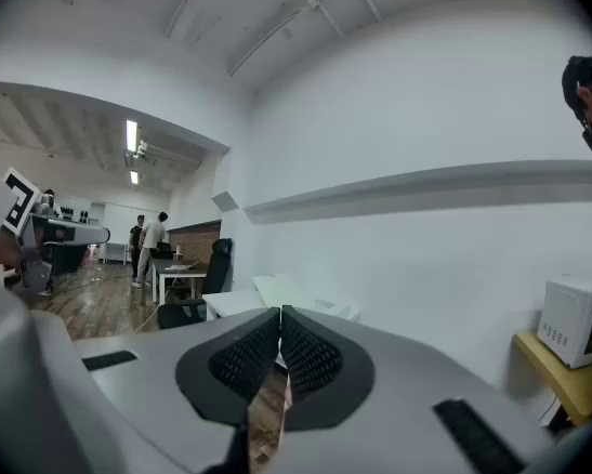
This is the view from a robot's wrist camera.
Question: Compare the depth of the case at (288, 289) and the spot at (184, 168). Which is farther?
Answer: The spot at (184, 168) is the more distant one.

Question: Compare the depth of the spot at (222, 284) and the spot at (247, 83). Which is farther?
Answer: The spot at (247, 83) is the more distant one.

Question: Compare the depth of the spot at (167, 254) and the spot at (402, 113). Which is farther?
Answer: The spot at (167, 254) is the more distant one.

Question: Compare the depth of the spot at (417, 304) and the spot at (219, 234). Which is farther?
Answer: The spot at (219, 234) is the more distant one.

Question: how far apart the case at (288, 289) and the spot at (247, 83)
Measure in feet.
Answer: Roughly 8.3 feet.

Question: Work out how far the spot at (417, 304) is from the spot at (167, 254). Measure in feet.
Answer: Estimated: 11.8 feet.

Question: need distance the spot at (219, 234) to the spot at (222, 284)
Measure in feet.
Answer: Just about 3.9 feet.

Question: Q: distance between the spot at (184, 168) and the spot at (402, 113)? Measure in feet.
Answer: Roughly 16.2 feet in a straight line.

